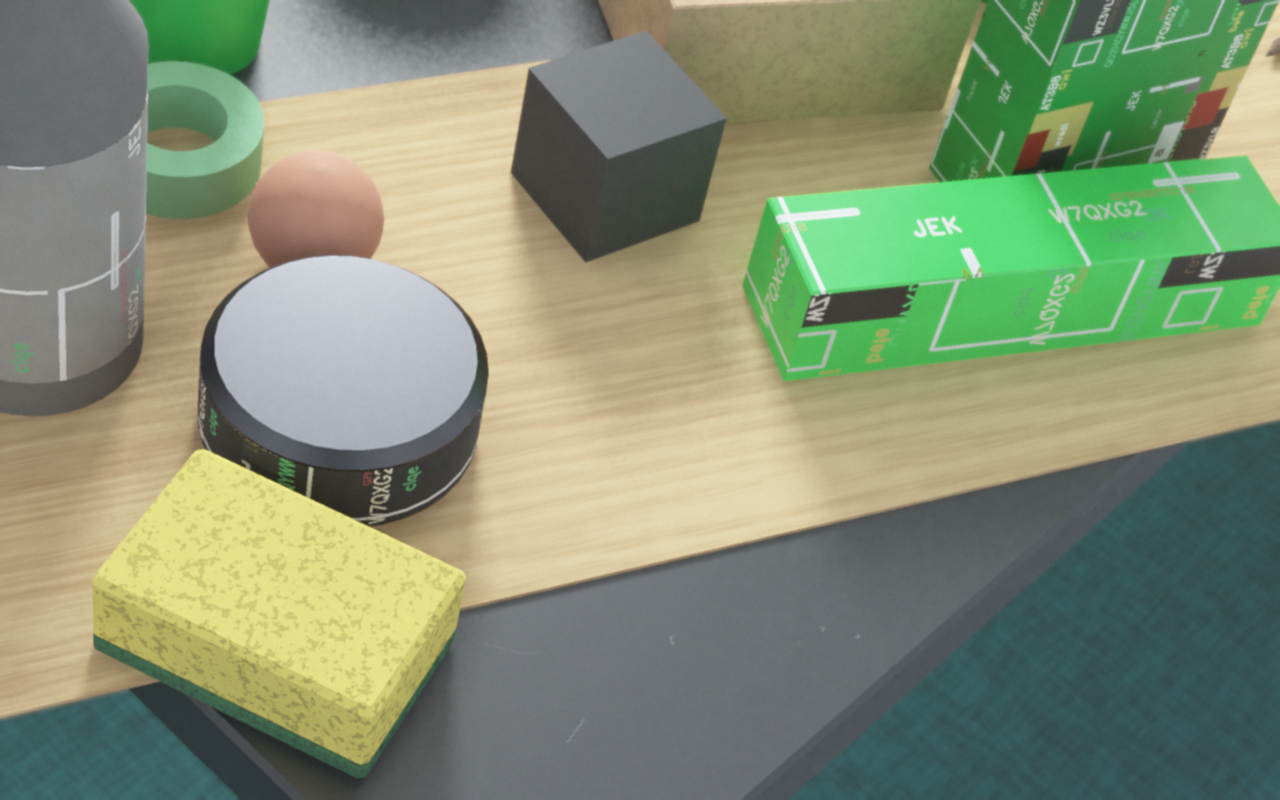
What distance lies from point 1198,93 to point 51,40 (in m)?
0.402

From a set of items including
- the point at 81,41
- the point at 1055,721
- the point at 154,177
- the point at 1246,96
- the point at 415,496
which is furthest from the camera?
the point at 1055,721

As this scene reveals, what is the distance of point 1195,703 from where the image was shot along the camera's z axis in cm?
183.8

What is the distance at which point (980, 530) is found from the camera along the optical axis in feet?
2.412

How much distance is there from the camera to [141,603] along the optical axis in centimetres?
62.5

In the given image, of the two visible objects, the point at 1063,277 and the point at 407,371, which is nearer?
the point at 407,371

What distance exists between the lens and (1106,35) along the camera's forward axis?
76.2 cm

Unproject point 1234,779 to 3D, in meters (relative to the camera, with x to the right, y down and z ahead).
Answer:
(0.455, 0.290, 1.796)

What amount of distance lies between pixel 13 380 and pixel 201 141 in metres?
0.135

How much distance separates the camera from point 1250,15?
792 millimetres

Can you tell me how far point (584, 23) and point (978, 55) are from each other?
0.153 metres

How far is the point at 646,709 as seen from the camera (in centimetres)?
66.9

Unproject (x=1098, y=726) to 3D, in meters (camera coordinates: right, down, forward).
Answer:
(0.353, 0.251, 1.807)

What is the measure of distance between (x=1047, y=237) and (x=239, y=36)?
281mm

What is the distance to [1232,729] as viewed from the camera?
71.95 inches

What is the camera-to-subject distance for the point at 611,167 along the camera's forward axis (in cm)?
75.1

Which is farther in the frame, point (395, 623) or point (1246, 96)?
point (1246, 96)
